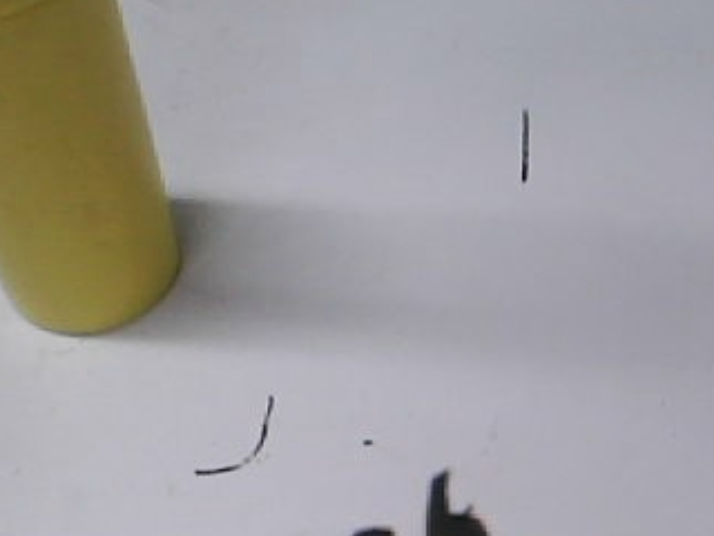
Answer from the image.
Input: What's the range from the camera to the point at (545, 148)? No need to be exact.
Output: About 433 millimetres.
Input: In this picture, how far from the camera is the point at (503, 88)? No need to be exact.
Output: About 452 millimetres.
Input: Range to the point at (525, 338)? No need to be exact.
Output: About 382 millimetres.
Input: Who's closer to the camera, the point at (393, 496) or the point at (668, 208)?
Output: The point at (393, 496).
